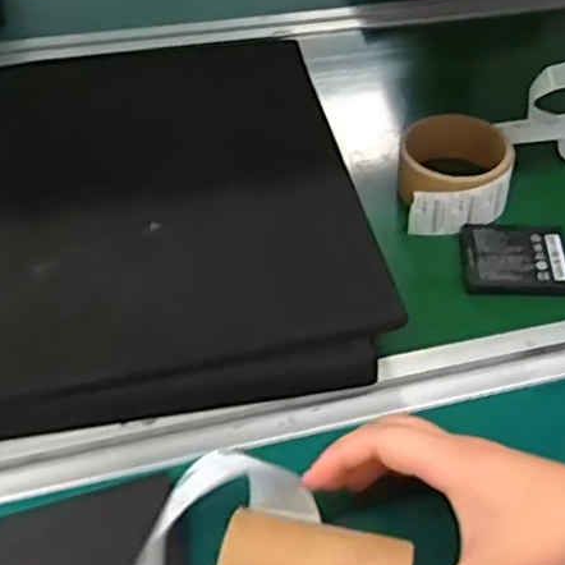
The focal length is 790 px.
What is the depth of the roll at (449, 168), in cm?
58.9
